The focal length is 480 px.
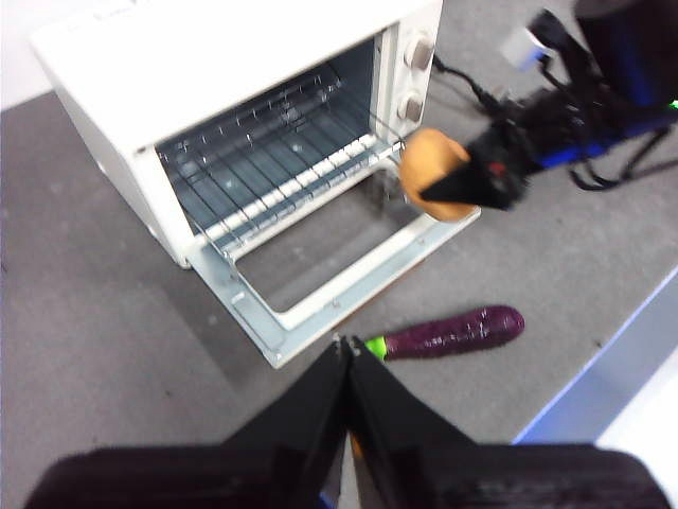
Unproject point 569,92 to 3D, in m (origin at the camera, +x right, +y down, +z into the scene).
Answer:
(0.164, -0.120, 0.357)

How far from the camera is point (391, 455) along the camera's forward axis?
70mm

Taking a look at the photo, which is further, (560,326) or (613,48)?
(560,326)

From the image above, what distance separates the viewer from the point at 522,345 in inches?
19.56

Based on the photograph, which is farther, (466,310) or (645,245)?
(645,245)

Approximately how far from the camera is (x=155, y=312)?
1.703 feet

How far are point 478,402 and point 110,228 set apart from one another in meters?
0.46

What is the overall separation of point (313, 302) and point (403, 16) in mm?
295

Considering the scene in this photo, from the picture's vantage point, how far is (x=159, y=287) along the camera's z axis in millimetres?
536

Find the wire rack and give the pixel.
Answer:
[281, 159]

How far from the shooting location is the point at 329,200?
60.7 cm

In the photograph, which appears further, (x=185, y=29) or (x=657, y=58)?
(x=185, y=29)

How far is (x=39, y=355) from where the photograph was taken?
491mm

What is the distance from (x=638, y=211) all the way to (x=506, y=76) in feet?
0.94

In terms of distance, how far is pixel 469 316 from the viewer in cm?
47.6

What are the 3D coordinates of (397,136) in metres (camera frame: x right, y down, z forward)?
(0.062, -0.146, 0.592)

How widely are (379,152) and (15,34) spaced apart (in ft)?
1.70

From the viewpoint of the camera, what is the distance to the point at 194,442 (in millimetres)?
445
